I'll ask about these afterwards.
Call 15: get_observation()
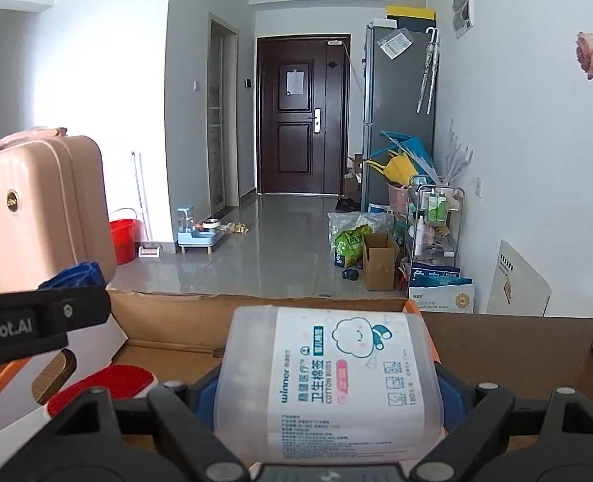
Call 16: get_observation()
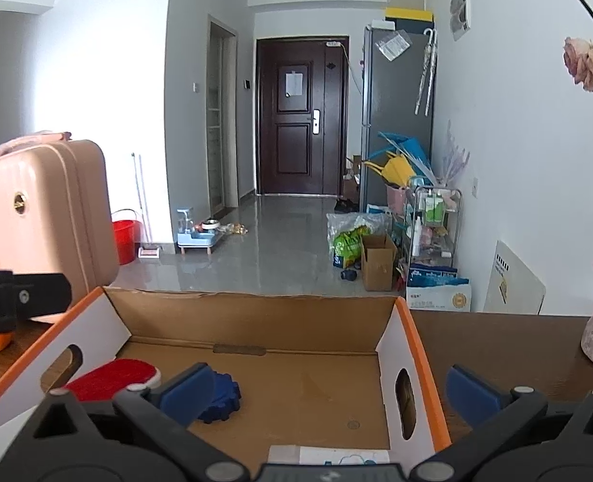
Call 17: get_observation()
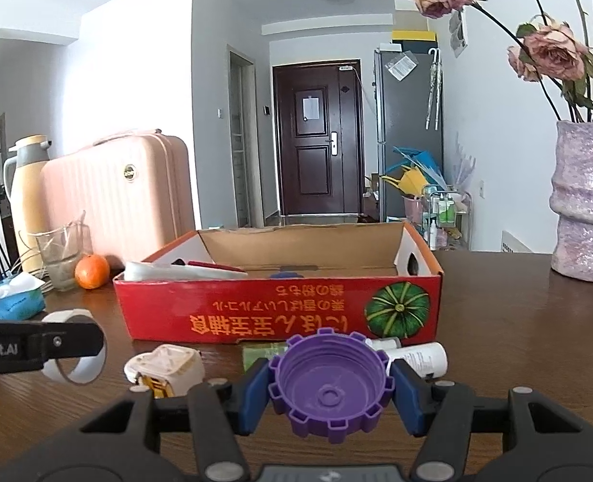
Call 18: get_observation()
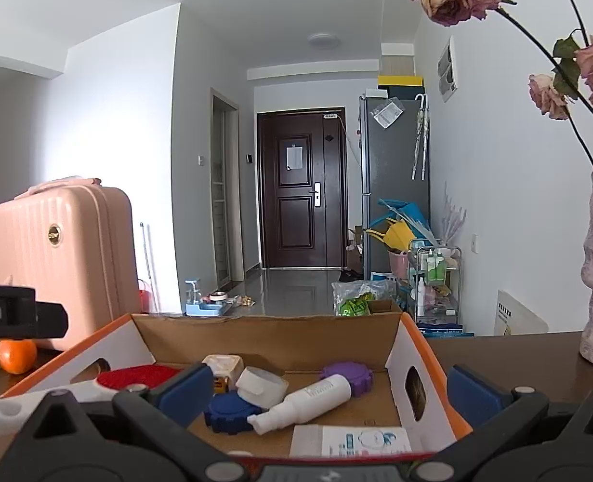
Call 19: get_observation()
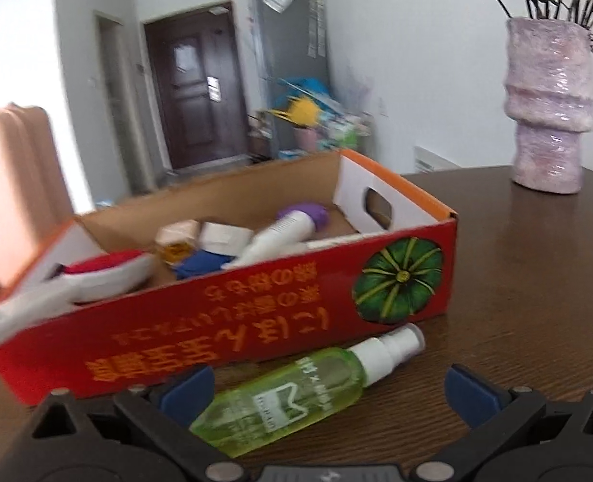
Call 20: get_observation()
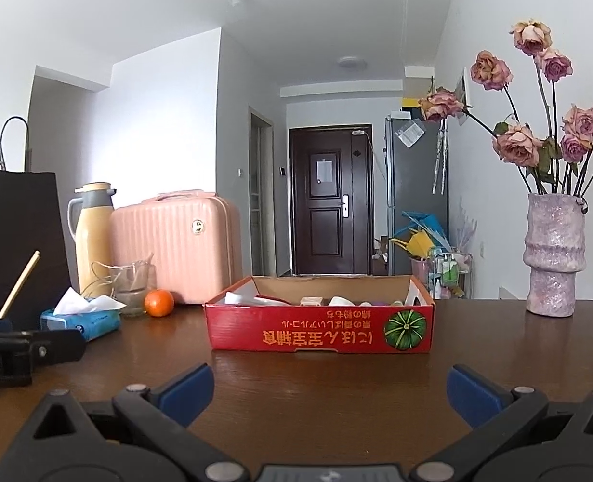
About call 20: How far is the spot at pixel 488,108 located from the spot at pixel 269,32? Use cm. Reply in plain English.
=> Straight line: 235.2 centimetres.
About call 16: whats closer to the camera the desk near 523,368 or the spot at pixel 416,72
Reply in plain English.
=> That would be the desk near 523,368.
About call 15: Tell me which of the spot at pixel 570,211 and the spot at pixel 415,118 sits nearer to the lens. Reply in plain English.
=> The spot at pixel 570,211 is closer to the camera.
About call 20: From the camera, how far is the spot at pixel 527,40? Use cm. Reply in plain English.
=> I'd say 44.4 centimetres.
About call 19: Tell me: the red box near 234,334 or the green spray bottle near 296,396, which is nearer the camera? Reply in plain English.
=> The green spray bottle is in front.
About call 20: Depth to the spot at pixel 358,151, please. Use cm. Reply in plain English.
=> 484.7 centimetres.
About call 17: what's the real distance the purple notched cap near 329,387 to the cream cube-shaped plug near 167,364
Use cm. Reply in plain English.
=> I get 17.2 centimetres.
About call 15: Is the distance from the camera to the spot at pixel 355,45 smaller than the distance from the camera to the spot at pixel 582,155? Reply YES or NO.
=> NO.
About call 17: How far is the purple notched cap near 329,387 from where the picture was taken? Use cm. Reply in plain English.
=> 13.5 centimetres, roughly.
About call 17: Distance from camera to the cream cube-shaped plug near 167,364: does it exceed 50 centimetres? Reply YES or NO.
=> NO.
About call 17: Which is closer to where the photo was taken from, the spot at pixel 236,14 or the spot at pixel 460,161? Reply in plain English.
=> The spot at pixel 460,161 is the nearer one.
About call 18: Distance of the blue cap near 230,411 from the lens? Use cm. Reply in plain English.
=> 28.3 centimetres from the camera.
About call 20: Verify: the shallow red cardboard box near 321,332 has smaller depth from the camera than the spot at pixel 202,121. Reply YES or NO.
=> YES.
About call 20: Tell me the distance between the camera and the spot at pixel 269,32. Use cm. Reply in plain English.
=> Maybe 309.0 centimetres.
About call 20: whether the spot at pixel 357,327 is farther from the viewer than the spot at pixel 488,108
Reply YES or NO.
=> NO.
